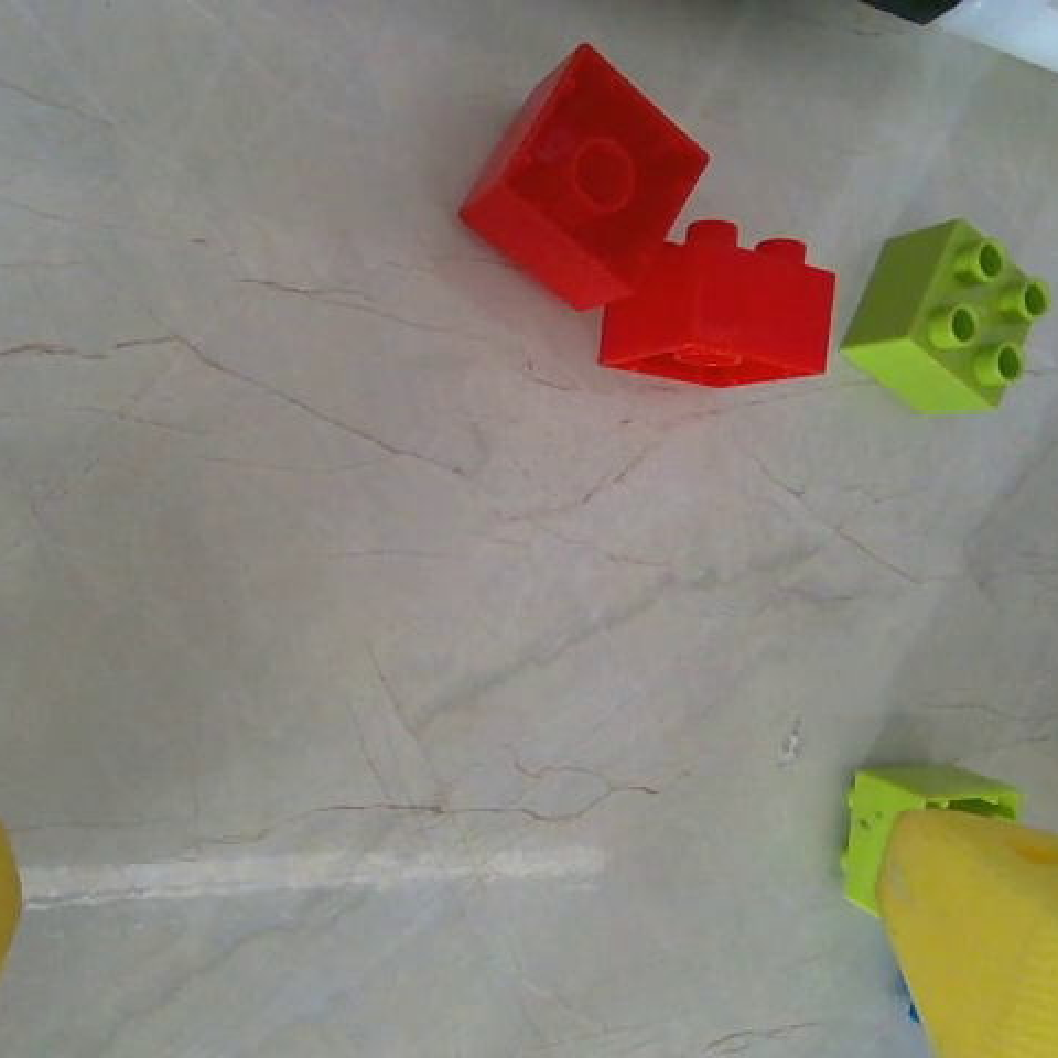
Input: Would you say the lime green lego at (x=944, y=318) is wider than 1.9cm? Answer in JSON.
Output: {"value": true}
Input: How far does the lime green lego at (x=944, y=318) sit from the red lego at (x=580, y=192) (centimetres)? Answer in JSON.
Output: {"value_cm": 8.9}
